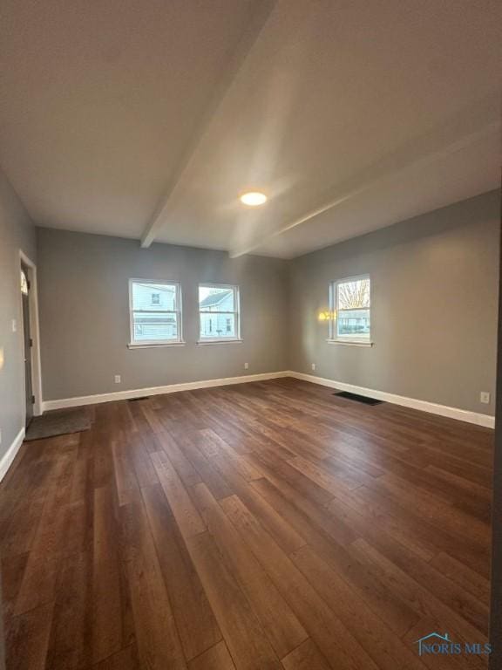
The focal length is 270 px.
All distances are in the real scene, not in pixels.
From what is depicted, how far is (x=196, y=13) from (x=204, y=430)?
11.0ft

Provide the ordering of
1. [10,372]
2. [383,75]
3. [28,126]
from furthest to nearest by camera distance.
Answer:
[10,372]
[28,126]
[383,75]

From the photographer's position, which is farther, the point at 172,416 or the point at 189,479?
the point at 172,416

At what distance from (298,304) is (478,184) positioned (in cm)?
357

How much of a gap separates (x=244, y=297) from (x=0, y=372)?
4208 millimetres

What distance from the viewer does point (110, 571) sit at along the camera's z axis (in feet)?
4.65

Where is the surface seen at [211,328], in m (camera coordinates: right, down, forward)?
(-0.81, -0.13, 5.59)

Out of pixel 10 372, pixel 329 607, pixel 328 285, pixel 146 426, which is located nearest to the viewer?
pixel 329 607

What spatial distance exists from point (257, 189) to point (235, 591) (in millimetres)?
3310

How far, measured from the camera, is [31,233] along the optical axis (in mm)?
3826

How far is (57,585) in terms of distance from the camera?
1.34 meters

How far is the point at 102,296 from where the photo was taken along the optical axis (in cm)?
455

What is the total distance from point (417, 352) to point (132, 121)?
4.17 m

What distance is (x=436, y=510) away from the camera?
184cm

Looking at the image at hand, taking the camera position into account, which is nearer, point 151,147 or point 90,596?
point 90,596

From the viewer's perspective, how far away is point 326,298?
540 centimetres

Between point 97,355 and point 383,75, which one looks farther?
point 97,355

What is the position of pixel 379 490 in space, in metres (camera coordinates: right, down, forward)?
(0.97, 1.17, 2.06)

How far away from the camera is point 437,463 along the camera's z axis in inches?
96.3

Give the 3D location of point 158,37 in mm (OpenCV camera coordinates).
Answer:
(-486, -1559, 1439)

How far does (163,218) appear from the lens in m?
3.51

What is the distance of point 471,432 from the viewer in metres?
3.10

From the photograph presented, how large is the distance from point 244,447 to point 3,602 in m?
1.91
